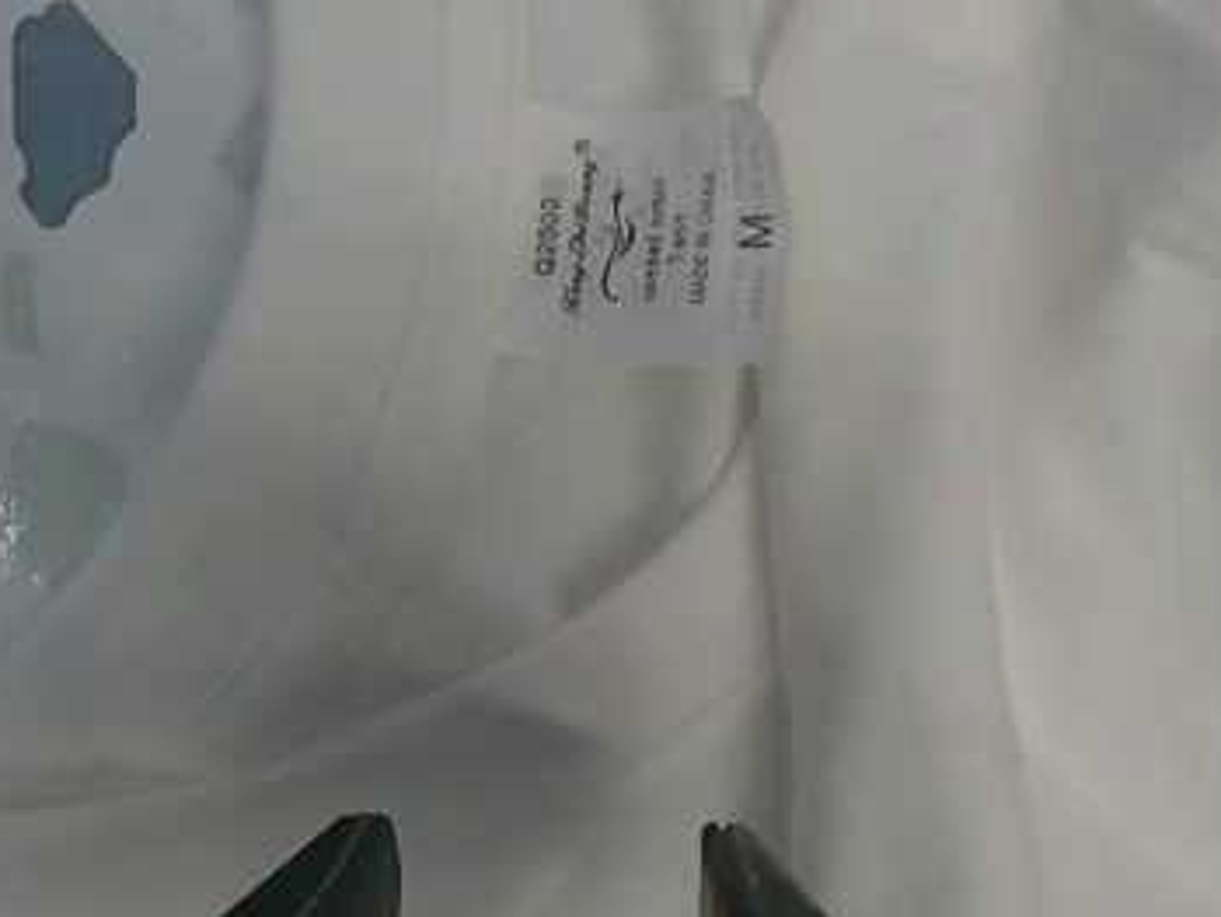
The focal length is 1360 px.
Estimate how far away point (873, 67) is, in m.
0.156
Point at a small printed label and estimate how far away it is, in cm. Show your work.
Position in the image: (654, 221)
Opposite edges: (512, 222), (791, 235)
Size in pixels = √((791 − 512)² + (235 − 222)²) = 279 px
Physical size ≈ 3.1 cm
Distance = focal length × physical size / size in pixels = 1360 × 3.1 / 279 = 15.1 cm
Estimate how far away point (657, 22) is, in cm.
14.9
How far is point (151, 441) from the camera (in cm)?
15.1
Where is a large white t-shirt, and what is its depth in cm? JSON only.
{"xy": [1121, 597], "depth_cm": 18.7}
